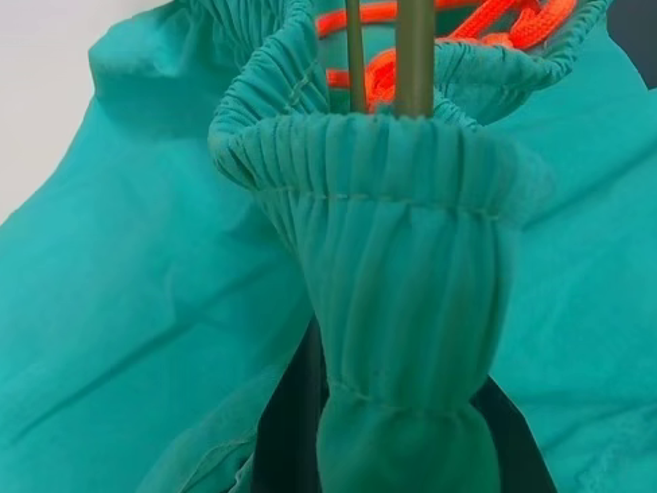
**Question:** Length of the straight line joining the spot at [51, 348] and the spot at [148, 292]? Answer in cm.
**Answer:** 2.7 cm

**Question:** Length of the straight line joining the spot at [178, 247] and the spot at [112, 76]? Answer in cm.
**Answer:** 6.3 cm

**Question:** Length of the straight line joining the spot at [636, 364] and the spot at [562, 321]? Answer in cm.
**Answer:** 1.7 cm

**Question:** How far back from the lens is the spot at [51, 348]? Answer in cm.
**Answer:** 12.8 cm

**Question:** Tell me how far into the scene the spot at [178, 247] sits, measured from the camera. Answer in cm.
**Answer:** 13.4 cm

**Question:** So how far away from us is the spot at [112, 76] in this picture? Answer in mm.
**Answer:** 159 mm

